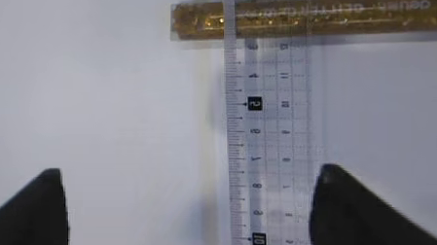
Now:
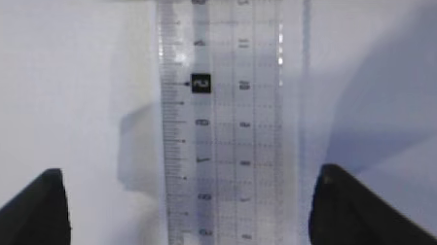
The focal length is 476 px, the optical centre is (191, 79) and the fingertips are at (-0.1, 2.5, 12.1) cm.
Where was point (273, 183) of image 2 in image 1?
[307, 173]
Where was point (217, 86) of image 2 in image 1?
[266, 105]
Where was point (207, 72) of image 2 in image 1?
[259, 95]
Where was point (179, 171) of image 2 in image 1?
[239, 167]
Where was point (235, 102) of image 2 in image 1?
[278, 116]
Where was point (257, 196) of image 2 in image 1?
[295, 183]
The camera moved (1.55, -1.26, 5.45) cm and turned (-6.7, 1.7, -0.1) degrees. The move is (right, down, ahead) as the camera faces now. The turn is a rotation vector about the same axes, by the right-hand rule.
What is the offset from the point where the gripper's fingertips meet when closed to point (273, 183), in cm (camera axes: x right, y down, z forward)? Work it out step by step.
Same point in image 1: (307, 173)
Lens distortion: small
Corrected for the turn = (307, 173) rotated by (6.7, -1.7, 0.1) degrees = (290, 116)
Parallax in y = 116 - 183 = -67 px
Pixels from centre = 116 - 79 = 37 px
Depth = (focal length × move down - pixels from centre × move ahead) / parallax = (476 × (-1.26) - 37 × 5.45) / (-67) = (-599.76 - 201.65) / (-67) = -801.41 / (-67) = 12.0 cm
Right of the camera = (x - centre x) × depth / focal length = (273 - 191) × 12.0 / 476 = 2.1 cm
Down from the camera = (y - centre y) × depth / focal length = (183 - 79) × 12.0 / 476 = 2.6 cm
From the fingertips = (right, down, depth) - fingertips = (2.1, 2.6, 12.0) - (-0.1, 2.5, 12.1) = (2.2, 0.1, -0.1) cm
Would the fingertips close on that exact spot? maybe
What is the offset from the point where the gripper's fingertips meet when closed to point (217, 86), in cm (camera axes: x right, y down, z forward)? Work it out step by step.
Same point in image 1: (266, 105)
Lens distortion: small
Corrected for the turn = (266, 105) rotated by (6.7, -1.7, 0.1) degrees = (252, 49)
Parallax in y = 49 - 86 = -37 px
Pixels from centre = 49 - 79 = -30 px
Depth = (focal length × move down - pixels from centre × move ahead) / parallax = (476 × (-1.26) - (-30) × 5.45) / (-37) = (-599.76 - (-163.5)) / (-37) = -436.26 / (-37) = 11.8 cm
Right of the camera = (x - centre x) × depth / focal length = (217 - 191) × 11.8 / 476 = 0.6 cm
Down from the camera = (y - centre y) × depth / focal length = (86 - 79) × 11.8 / 476 = 0.2 cm
From the fingertips = (right, down, depth) - fingertips = (0.6, 0.2, 11.8) - (-0.1, 2.5, 12.1) = (0.7, -2.3, -0.3) cm
Would the fingertips close on that exact spot? no
